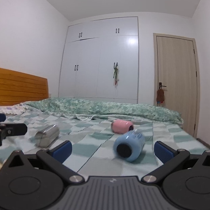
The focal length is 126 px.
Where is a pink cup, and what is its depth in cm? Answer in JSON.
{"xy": [122, 126], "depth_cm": 65.4}
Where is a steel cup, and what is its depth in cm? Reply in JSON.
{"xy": [47, 137], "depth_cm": 37.7}
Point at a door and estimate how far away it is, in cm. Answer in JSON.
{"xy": [176, 78], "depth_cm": 207.0}
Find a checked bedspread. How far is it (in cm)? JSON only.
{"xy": [96, 134], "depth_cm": 62.1}
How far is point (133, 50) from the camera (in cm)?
221.2
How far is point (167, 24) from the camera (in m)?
2.017
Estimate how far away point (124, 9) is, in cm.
211.2
